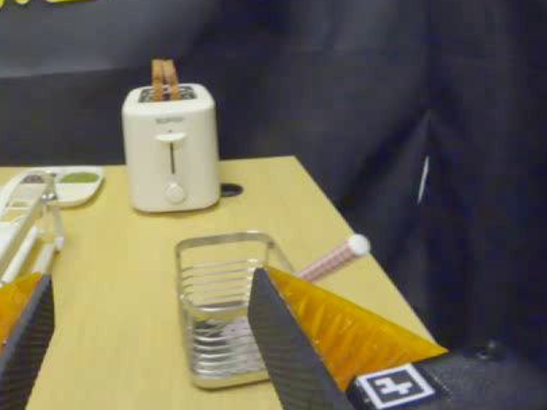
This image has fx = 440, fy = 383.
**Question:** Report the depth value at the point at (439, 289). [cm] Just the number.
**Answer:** 98.1

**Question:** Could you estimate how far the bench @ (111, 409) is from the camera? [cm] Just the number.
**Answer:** 23.4

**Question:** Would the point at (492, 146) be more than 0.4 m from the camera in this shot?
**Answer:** yes

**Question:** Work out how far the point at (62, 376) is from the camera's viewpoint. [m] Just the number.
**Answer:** 0.255

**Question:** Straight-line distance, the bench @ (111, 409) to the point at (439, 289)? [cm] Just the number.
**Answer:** 90.2

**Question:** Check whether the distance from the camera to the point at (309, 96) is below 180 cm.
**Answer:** yes

